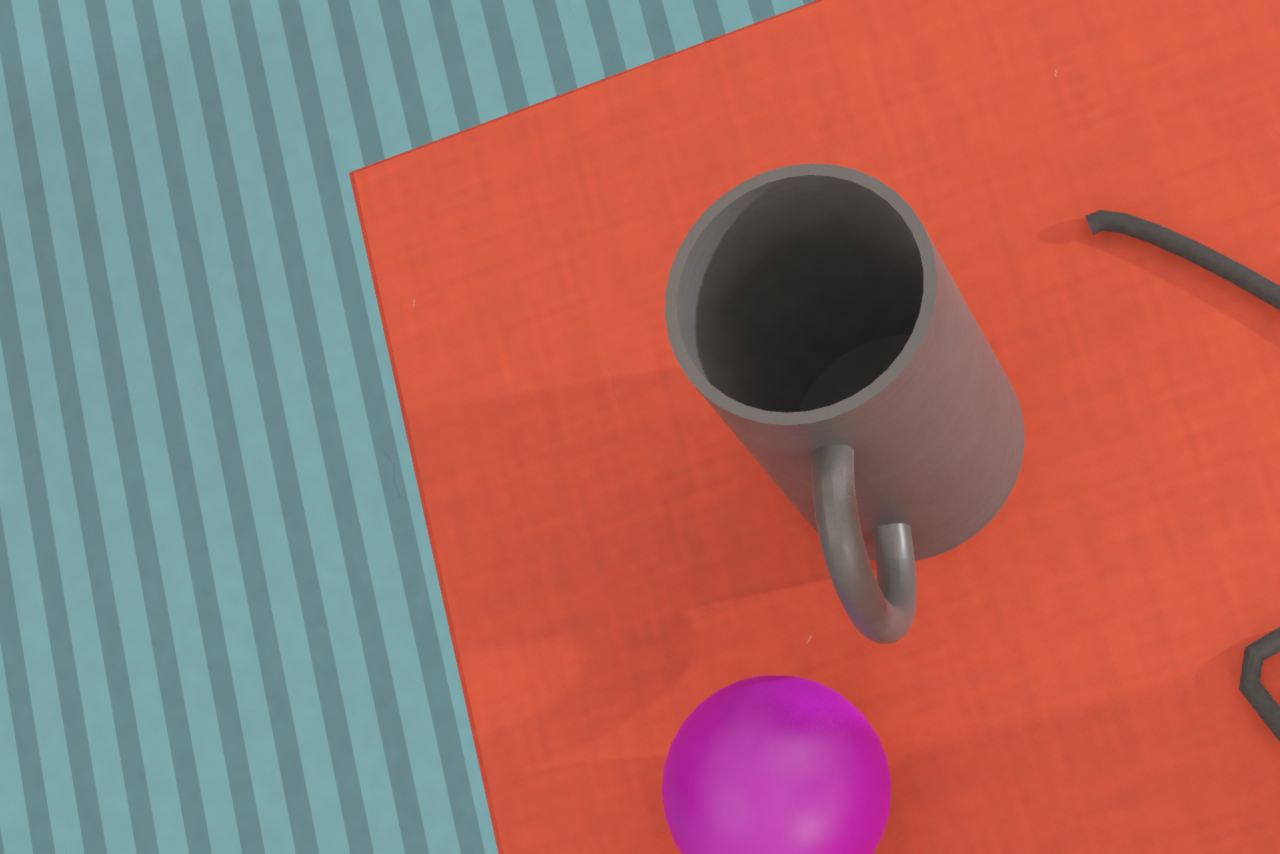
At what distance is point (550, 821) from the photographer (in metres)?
0.80

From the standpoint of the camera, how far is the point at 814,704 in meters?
0.74

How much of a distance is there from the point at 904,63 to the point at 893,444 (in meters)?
0.16

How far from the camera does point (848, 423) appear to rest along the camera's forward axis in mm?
700

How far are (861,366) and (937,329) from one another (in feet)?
0.37

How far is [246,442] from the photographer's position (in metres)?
1.59

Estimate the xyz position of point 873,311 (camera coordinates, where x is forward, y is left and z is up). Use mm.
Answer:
(797, -61, 30)

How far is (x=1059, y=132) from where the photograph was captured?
823 mm

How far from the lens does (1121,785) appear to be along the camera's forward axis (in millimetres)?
760

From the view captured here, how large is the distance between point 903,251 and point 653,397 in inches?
4.39

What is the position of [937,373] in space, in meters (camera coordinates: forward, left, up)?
(0.711, -0.069, 0.012)

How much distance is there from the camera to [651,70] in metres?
0.87

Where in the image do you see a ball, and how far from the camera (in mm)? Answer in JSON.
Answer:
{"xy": [776, 773], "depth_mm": 729}

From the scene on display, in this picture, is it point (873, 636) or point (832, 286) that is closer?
point (873, 636)

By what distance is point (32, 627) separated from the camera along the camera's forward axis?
1596mm

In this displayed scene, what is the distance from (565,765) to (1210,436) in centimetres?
18.9

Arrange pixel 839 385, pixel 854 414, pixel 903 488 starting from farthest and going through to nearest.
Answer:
pixel 839 385, pixel 903 488, pixel 854 414

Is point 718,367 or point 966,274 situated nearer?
point 718,367
